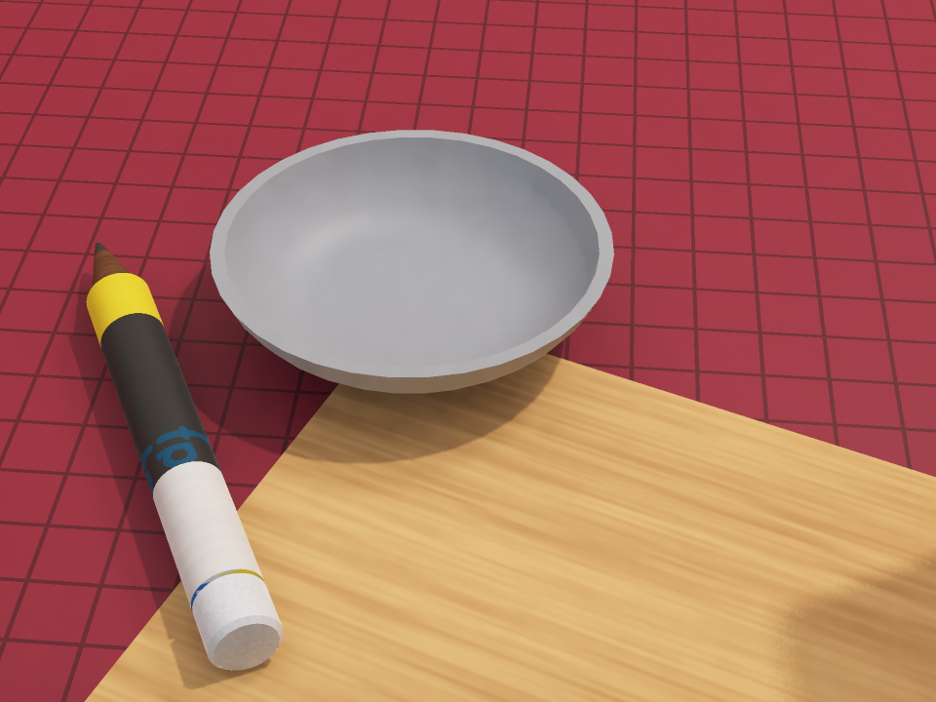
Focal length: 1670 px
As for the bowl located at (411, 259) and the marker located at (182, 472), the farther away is the bowl.
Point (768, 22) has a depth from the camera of 450 millimeters.
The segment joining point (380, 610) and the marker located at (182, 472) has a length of 44 millimeters.
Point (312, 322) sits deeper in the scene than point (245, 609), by 70 millimeters.
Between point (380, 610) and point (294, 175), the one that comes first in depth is point (380, 610).
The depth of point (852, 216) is 385 millimeters.
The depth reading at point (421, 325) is 348 millimeters.
